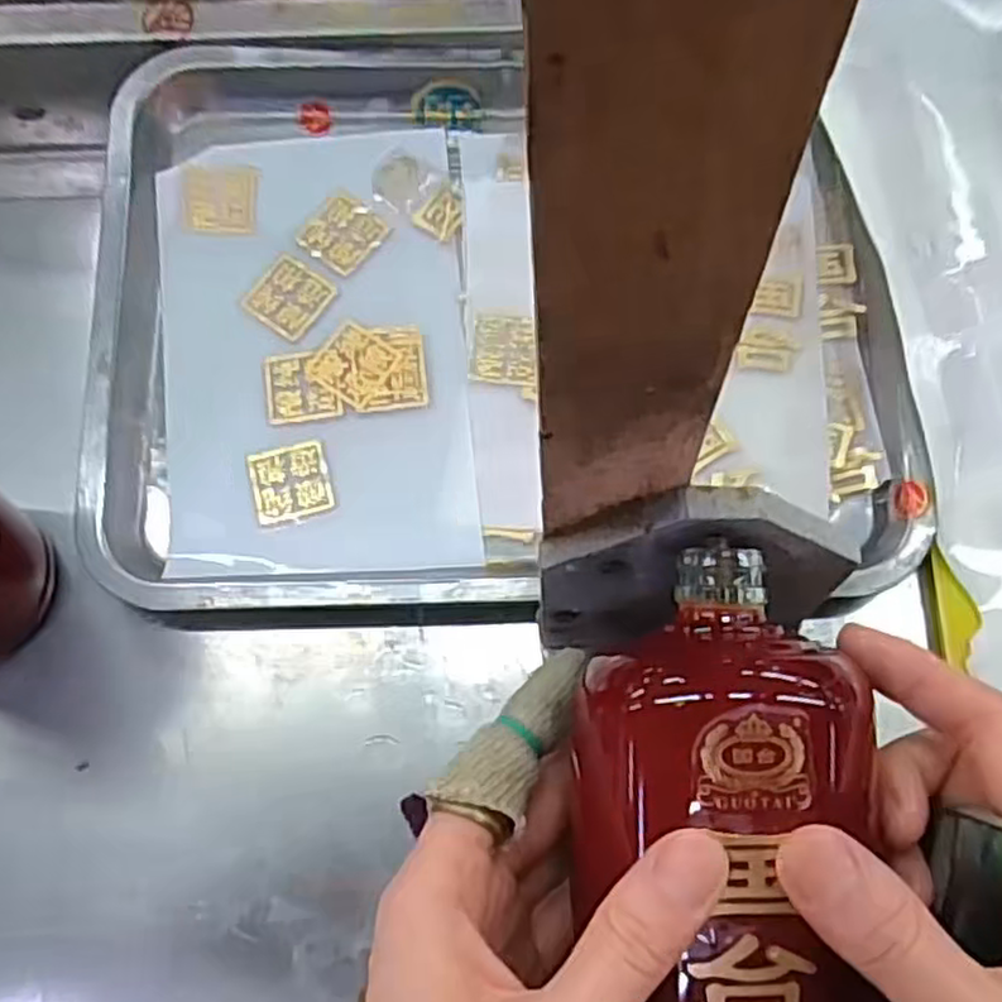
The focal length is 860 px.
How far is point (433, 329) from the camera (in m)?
0.36
